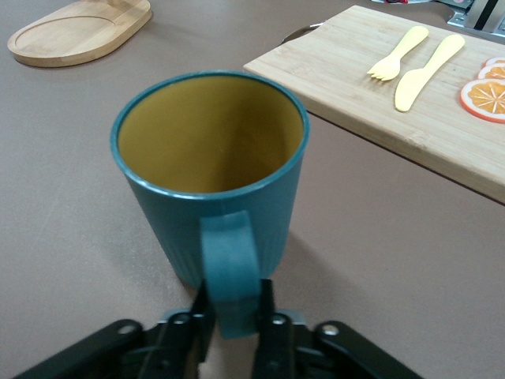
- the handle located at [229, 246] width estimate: 1.8 cm.
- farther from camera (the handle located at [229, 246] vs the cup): The cup.
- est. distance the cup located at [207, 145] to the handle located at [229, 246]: 8.3 cm.
